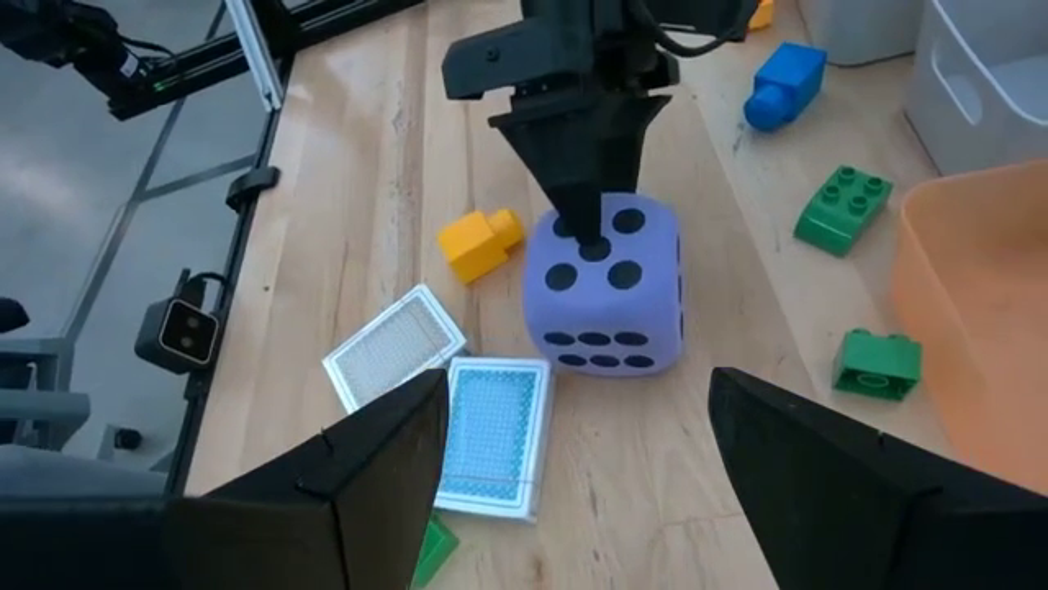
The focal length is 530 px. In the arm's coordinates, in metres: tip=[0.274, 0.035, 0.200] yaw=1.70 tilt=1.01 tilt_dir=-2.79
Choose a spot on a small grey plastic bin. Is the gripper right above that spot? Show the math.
Small grey plastic bin: pixel (976, 95)
Going straight down, the gripper lands at: (678, 551)
Error right in the image ≈ 0.181 m
Error up in the image ≈ 0.183 m
Image right, in the arm's axes = (cos(yaw), sin(yaw)) = (cos(1.70), sin(1.70)) = (-0.129, 0.992)
Image up, in the arm's axes = (-sin(yaw), cos(yaw)) = (-0.992, -0.129)
Move = error right * image right + error up * image up = 0.181 * (-0.129, 0.992) + 0.183 * (-0.992, -0.129) = (-0.205, 0.156) m
Target = tip + move = (0.274, 0.035) + (-0.205, 0.156) = (0.069, 0.191) m
Distance to move = sqrt((-0.205)^2 + 0.156^2) = 0.258 m
Lined up (within 0.02 m)? 0.258 >= 0.02, so no
